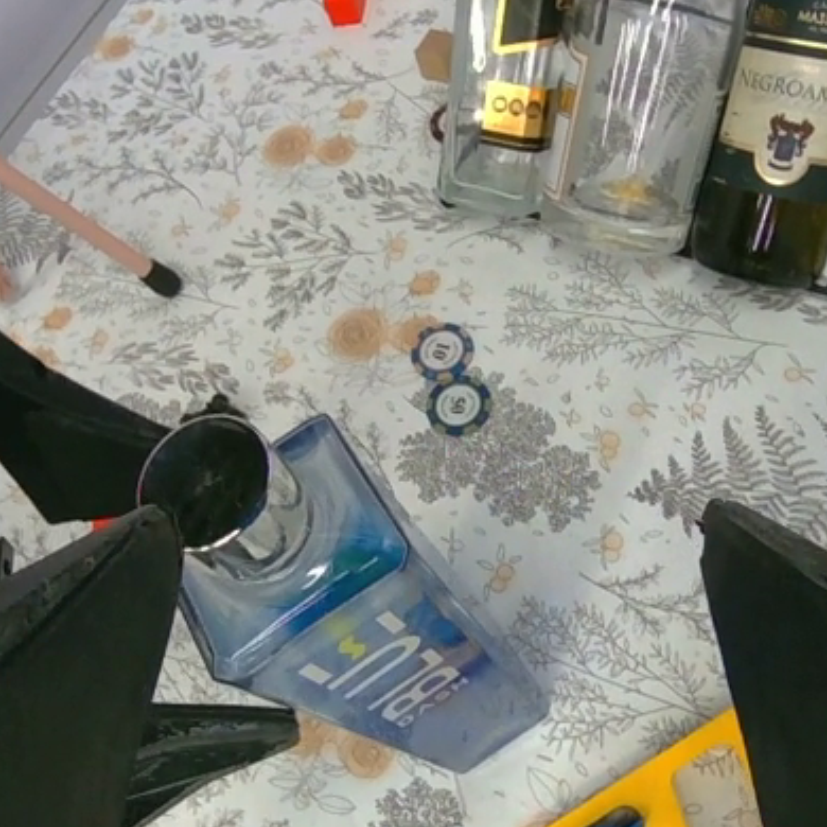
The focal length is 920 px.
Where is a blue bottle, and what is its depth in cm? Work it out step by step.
Position in the image: (331, 624)
Edges: (221, 680), (417, 530)
Apparent span = √((417 − 221)² + (680 − 530)²) = 247 px
True span ≈ 6.3 cm
Distance = focal length × true span / apparent span = 920 × 6.3 / 247 = 23.5 cm
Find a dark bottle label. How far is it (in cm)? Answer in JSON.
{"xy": [819, 41], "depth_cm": 43.9}
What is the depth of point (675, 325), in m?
0.55
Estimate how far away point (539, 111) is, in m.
0.53
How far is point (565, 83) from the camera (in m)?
0.51
